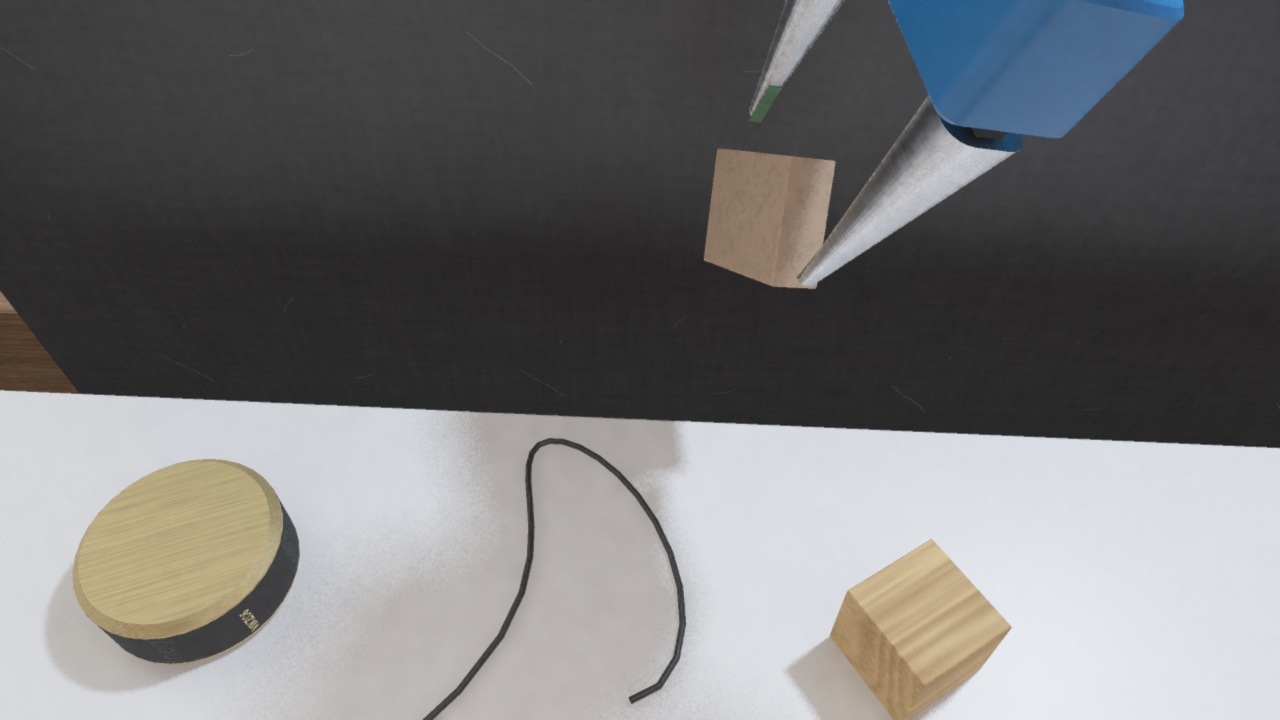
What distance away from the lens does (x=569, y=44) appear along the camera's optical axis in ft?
1.420

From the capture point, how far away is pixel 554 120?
467mm

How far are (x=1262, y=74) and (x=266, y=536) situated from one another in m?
0.496

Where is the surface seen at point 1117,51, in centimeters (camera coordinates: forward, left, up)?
(24.8, -13.0, 8.4)

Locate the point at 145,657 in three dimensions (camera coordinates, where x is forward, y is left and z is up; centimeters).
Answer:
(37.9, 20.6, -12.4)

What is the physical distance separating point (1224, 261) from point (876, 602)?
32.2 cm

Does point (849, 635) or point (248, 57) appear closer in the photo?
point (849, 635)

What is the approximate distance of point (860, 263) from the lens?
20.92 inches

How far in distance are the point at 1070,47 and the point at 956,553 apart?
249 millimetres

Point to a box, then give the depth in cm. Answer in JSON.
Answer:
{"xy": [767, 214], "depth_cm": 38.3}

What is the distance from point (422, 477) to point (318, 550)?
0.058 m

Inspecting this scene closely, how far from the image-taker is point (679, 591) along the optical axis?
404mm

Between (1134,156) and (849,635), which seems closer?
(849,635)

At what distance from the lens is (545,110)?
46.2 centimetres

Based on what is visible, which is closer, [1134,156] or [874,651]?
[874,651]

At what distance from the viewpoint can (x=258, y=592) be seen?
0.380 meters

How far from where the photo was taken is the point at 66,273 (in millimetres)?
576

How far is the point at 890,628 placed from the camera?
35.0 cm
